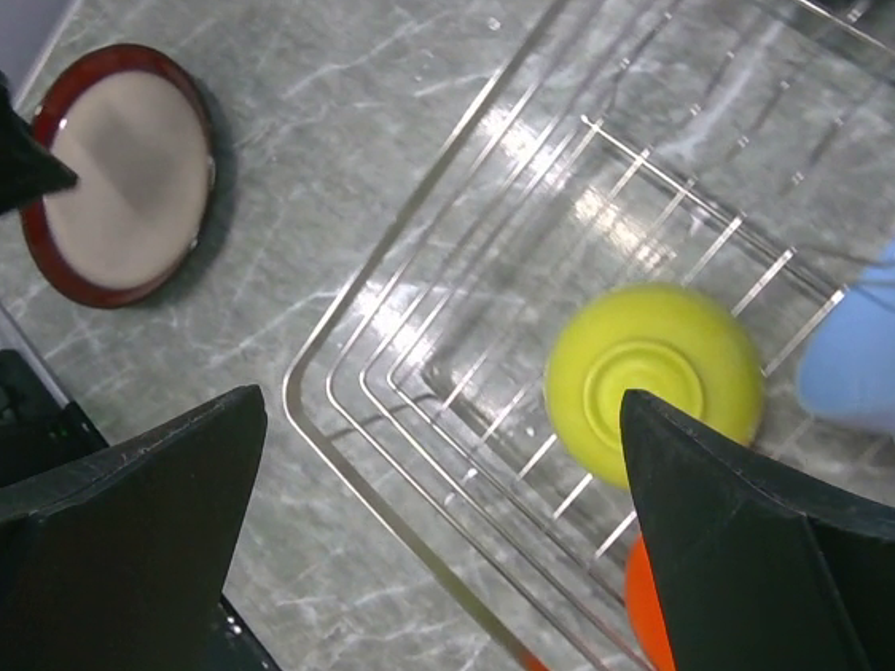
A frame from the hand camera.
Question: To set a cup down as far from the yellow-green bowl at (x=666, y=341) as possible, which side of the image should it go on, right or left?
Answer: left

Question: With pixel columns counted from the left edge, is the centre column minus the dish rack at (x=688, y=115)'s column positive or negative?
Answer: negative

